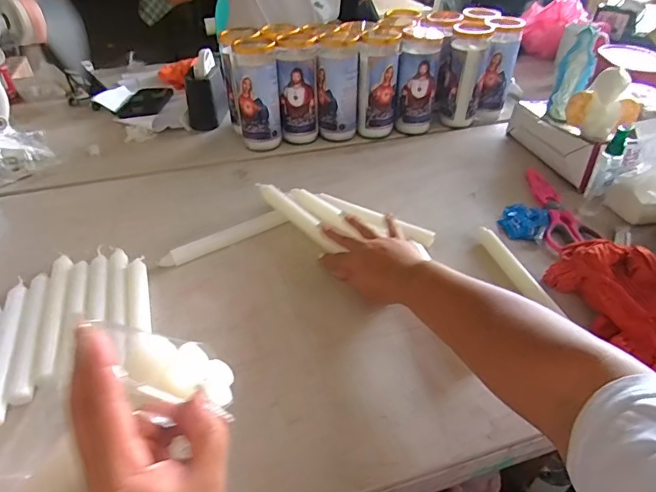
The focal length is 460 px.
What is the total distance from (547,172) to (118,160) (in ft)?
2.564

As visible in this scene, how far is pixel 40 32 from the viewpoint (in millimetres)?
747

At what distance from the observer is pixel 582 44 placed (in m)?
0.805

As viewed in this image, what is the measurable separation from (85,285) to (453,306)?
435mm

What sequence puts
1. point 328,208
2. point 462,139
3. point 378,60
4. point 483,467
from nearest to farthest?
point 483,467 < point 328,208 < point 378,60 < point 462,139

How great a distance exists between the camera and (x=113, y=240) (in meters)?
0.672

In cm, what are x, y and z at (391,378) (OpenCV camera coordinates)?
(6.7, 13.8, 47.5)

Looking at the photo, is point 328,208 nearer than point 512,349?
No

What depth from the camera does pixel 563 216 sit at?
0.679 metres

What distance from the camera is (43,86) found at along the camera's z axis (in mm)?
1106

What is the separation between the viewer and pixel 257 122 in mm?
833

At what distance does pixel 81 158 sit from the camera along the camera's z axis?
850 millimetres

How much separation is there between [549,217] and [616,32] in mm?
1111

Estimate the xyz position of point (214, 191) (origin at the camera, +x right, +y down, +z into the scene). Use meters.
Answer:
(-0.189, -0.090, 0.762)

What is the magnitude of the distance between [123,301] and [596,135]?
2.472 ft

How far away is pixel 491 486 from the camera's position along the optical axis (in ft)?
2.886

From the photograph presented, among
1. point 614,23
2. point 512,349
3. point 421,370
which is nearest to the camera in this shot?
point 512,349

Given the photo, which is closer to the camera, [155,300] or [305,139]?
[155,300]

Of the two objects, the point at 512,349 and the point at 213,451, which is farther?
the point at 512,349

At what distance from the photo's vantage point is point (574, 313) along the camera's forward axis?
54.3cm

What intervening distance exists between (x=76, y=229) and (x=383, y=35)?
0.612m

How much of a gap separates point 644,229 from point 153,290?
0.696 m

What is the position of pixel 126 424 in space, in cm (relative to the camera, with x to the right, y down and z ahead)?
(-10.6, 9.4, 23.9)
